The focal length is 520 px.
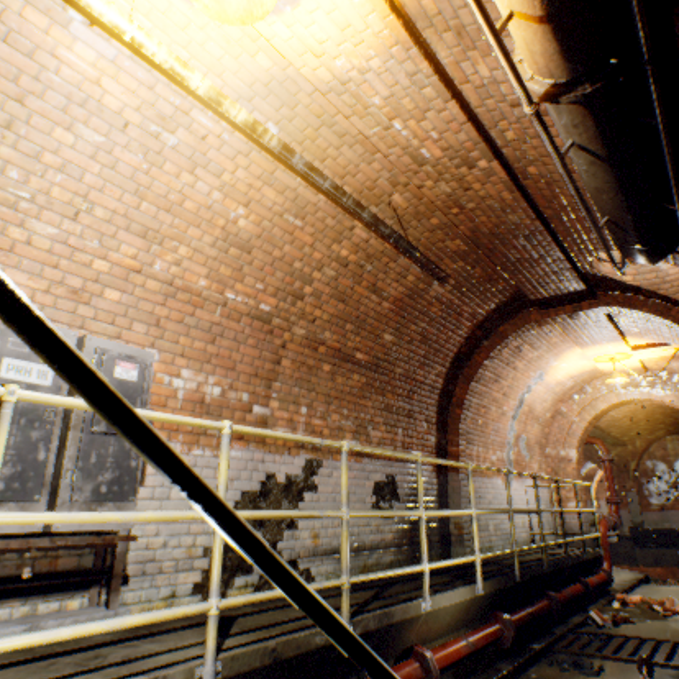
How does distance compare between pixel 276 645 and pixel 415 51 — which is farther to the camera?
pixel 415 51

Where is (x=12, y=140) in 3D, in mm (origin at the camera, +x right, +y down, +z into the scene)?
(-2132, -1307, 3366)

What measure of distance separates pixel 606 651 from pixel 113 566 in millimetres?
6235

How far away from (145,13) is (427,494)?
707cm

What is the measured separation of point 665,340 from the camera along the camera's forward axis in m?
9.63

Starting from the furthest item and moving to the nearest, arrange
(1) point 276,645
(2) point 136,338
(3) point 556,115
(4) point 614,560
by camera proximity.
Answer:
1. (4) point 614,560
2. (2) point 136,338
3. (1) point 276,645
4. (3) point 556,115

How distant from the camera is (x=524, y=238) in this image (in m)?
6.17

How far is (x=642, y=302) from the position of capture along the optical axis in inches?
302

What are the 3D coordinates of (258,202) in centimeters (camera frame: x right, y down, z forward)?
(-74, -127, 475)

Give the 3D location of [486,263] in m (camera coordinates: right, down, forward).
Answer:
(1.98, -1.05, 7.00)

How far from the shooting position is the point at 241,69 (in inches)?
148

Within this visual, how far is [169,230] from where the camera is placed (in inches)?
172

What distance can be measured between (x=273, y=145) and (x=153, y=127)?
896mm

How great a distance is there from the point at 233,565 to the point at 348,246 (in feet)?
11.0

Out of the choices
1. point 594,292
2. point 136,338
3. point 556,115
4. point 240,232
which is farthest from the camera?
point 594,292

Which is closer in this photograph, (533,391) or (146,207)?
(146,207)

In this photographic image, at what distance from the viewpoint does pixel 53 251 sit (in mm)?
3770

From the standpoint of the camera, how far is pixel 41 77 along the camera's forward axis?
3.28 meters

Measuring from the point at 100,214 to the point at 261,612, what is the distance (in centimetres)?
329

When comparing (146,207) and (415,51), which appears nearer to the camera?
(415,51)

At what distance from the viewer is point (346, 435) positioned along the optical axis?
21.8ft

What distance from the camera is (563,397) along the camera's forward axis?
43.3 feet

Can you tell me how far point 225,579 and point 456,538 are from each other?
4.79 m
